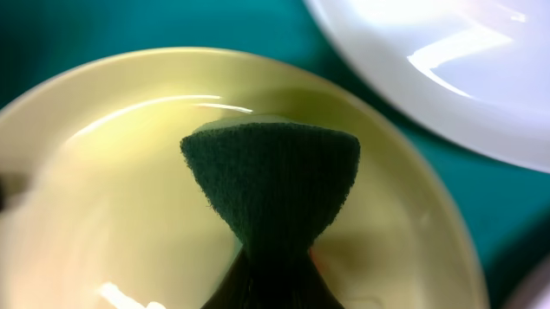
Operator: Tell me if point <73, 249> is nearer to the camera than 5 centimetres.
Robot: Nope
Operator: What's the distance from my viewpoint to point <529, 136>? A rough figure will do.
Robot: 9 centimetres
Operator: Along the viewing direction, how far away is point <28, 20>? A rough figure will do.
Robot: 13 centimetres
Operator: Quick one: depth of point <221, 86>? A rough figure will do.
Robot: 11 centimetres
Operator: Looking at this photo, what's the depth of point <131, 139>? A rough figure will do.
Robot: 11 centimetres
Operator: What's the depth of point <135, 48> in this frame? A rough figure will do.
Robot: 12 centimetres
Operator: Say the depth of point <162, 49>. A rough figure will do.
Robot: 11 centimetres
